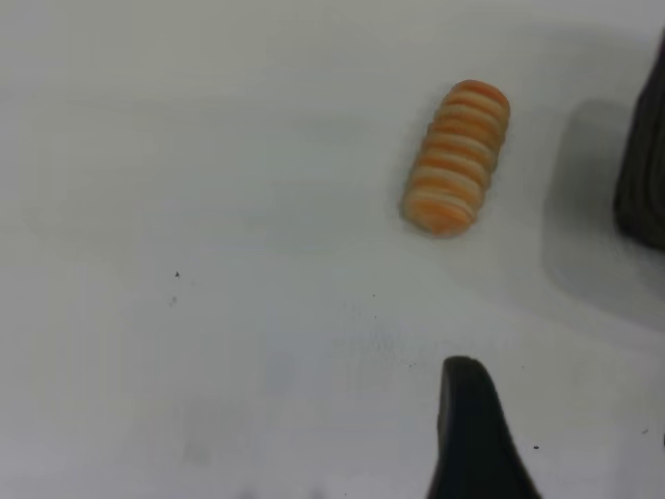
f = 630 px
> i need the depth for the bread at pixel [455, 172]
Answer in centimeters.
50.7 centimeters
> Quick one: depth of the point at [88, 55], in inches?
22.0 inches
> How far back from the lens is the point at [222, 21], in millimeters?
588 millimeters
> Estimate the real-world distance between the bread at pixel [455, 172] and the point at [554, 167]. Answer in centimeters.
11.3 centimeters
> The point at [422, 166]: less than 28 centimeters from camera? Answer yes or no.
no
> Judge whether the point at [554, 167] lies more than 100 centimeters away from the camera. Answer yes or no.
no
